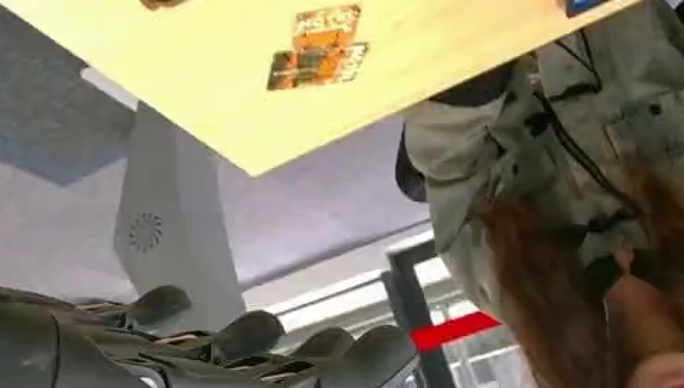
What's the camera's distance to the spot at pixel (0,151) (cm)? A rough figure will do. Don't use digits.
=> one hundred eighty-seven centimetres
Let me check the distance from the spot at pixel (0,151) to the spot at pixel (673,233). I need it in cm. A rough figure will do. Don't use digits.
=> one hundred eighty-seven centimetres
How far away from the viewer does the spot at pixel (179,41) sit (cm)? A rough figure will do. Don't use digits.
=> forty-six centimetres
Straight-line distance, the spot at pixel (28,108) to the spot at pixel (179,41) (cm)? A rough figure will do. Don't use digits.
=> one hundred forty-nine centimetres
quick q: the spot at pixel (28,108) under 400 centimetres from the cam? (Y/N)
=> Y
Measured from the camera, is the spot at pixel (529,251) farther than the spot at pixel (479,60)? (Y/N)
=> Y
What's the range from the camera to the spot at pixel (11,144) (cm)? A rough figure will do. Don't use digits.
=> one hundred eighty-four centimetres
